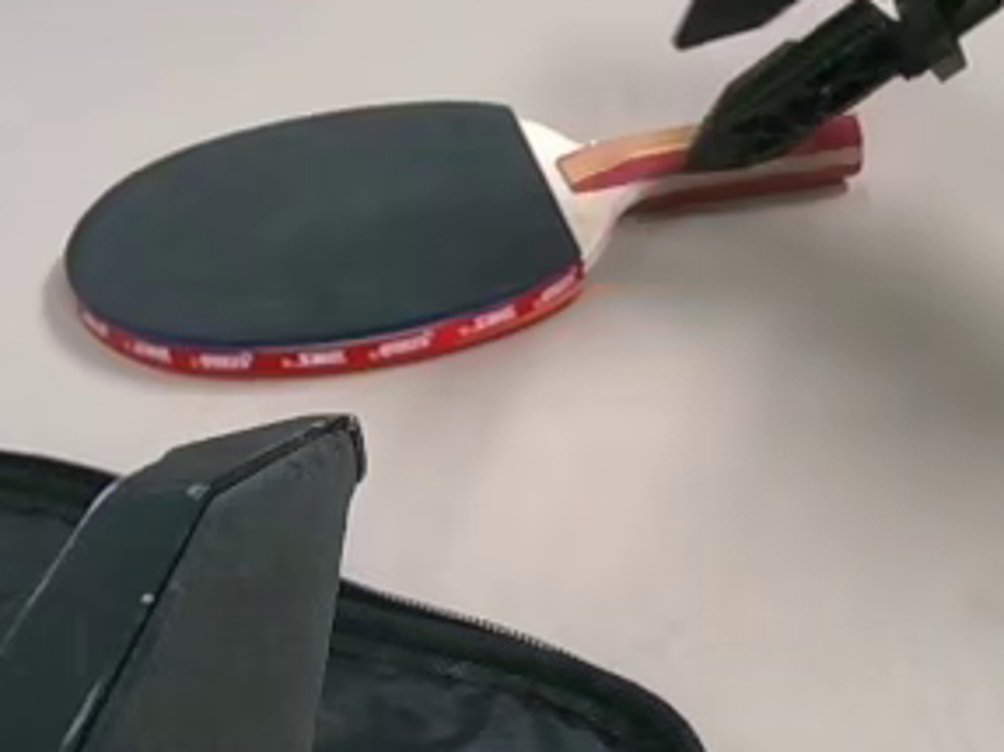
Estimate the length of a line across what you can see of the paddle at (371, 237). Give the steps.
Actual size ≈ 24.7 cm
Opposite edges: (70, 280), (859, 168)
Size in the image = sqrt((859 - 70)^2 + (280 - 168)^2) = 797 px
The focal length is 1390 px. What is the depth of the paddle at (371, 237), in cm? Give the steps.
Depth = focal length * actual size / size in the image = 1390 * 24.7 / 797 = 43.1 cm
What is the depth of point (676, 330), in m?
0.391
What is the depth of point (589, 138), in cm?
49.4
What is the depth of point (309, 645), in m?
0.092
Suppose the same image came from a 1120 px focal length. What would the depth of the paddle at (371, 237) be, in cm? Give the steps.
Depth = focal length * actual size / size in the image = 1120 * 24.7 / 797 = 34.7 cm
